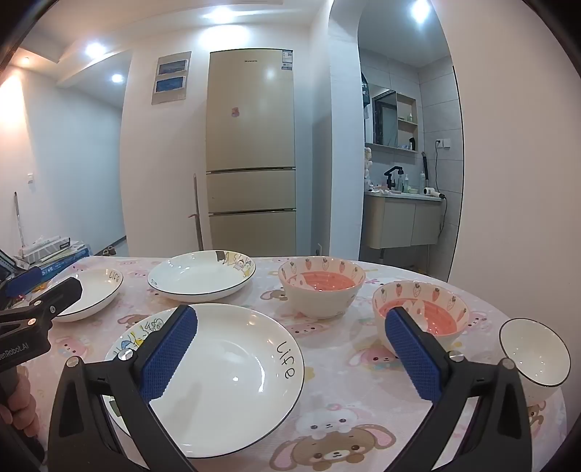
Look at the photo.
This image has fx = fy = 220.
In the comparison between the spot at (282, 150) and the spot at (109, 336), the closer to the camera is the spot at (109, 336).
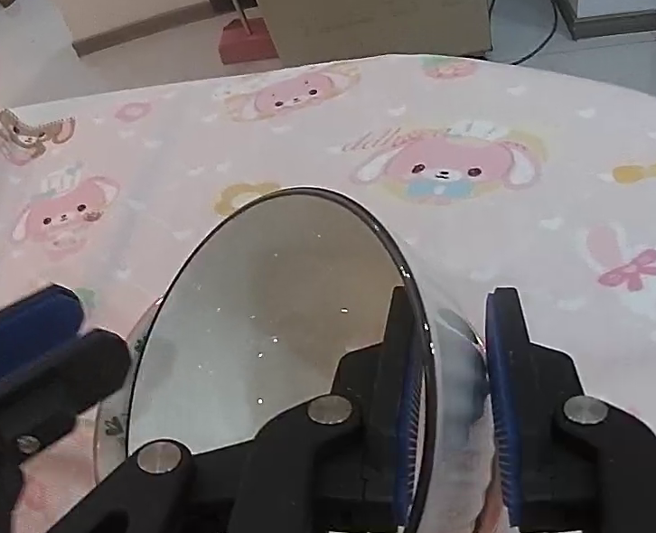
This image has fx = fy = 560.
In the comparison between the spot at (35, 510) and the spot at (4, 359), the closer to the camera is the spot at (4, 359).
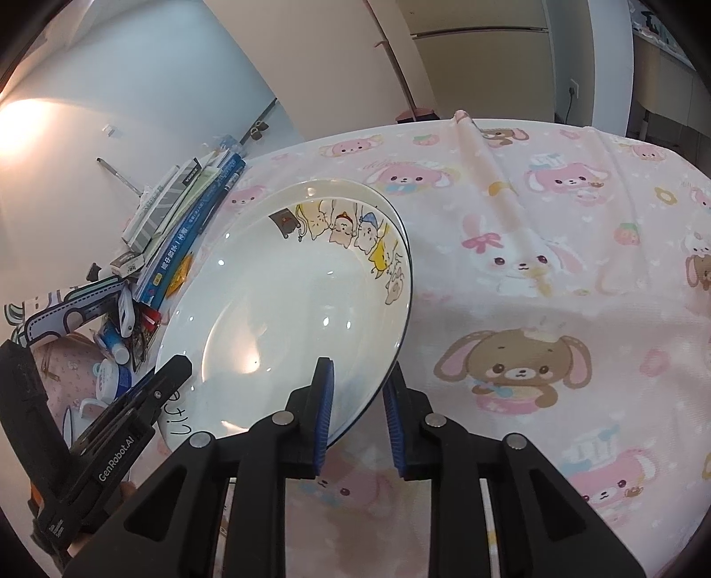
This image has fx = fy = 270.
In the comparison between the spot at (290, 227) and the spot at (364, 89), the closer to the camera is the spot at (290, 227).
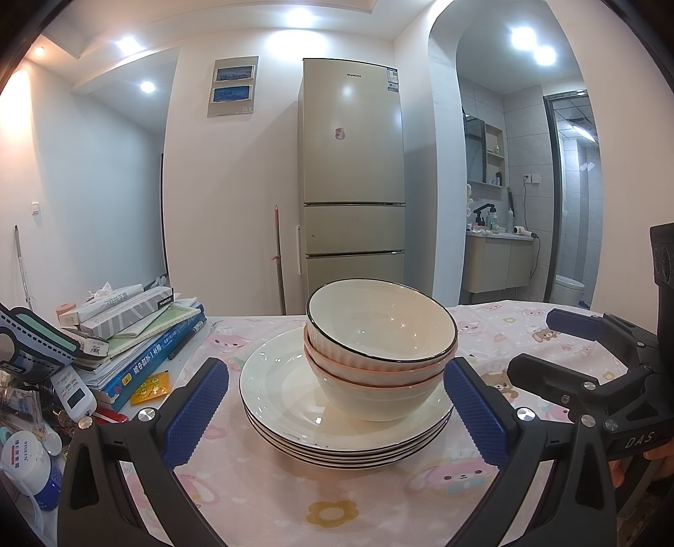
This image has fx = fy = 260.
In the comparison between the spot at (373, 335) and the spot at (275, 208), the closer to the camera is the spot at (373, 335).
